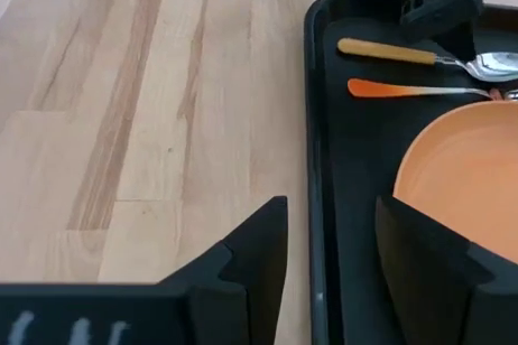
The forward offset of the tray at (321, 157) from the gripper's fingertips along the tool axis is 170 millimeters.
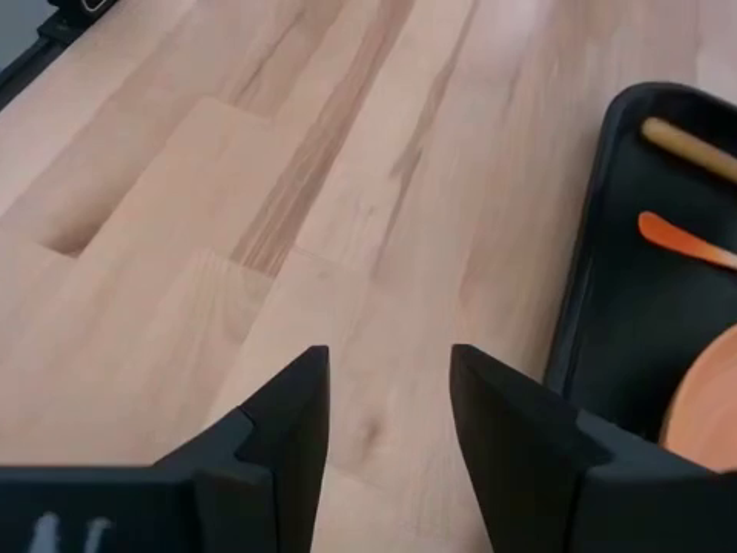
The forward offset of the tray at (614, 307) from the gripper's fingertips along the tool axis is 160 millimeters.
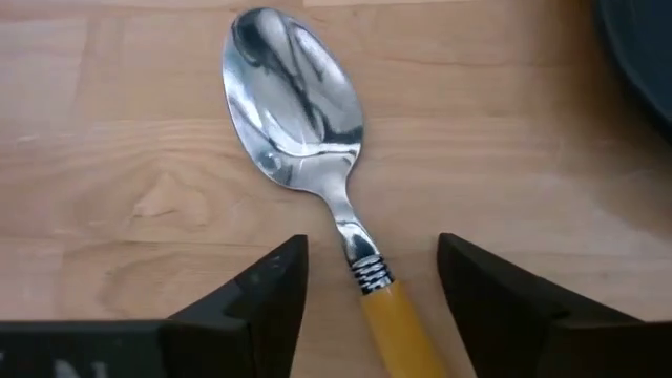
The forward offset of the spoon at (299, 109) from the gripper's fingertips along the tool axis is 30 millimeters.
